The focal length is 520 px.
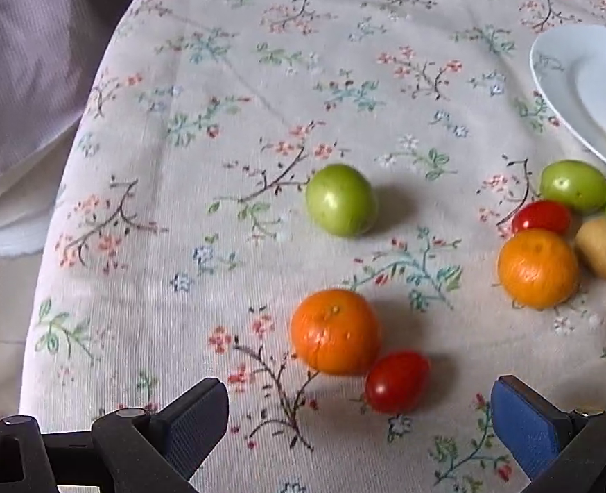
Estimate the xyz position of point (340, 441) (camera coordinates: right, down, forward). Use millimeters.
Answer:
(12, 68, 172)

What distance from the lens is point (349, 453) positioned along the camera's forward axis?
0.170 meters

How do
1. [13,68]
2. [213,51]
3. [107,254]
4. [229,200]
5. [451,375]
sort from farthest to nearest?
[13,68]
[213,51]
[229,200]
[107,254]
[451,375]

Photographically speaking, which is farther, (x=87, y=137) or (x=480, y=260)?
(x=87, y=137)

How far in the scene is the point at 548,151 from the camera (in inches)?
10.48

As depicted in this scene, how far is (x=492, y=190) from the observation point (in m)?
0.249

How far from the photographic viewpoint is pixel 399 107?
0.945 feet

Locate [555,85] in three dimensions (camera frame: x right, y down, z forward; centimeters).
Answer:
(15.6, -10.3, 28.6)

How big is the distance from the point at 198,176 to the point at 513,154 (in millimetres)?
165

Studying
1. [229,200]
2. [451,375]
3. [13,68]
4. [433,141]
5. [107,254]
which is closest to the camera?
[451,375]

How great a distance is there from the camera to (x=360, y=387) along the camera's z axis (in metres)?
0.185

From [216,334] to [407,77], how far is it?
202 millimetres

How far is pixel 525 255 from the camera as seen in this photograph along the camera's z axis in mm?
195

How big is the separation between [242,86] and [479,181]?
149 millimetres

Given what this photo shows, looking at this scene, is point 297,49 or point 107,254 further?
point 297,49

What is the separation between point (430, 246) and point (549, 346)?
0.228 ft

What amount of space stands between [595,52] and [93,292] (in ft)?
1.205

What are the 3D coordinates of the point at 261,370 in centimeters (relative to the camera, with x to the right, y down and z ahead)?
(-1.6, 4.6, 19.0)

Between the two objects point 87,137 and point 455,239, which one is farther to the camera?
point 87,137

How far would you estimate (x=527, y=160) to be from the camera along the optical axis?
25.7 cm

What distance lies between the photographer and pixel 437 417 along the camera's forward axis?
0.177 metres

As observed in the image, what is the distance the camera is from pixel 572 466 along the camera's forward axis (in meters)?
0.071

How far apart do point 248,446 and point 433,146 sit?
18.0 cm
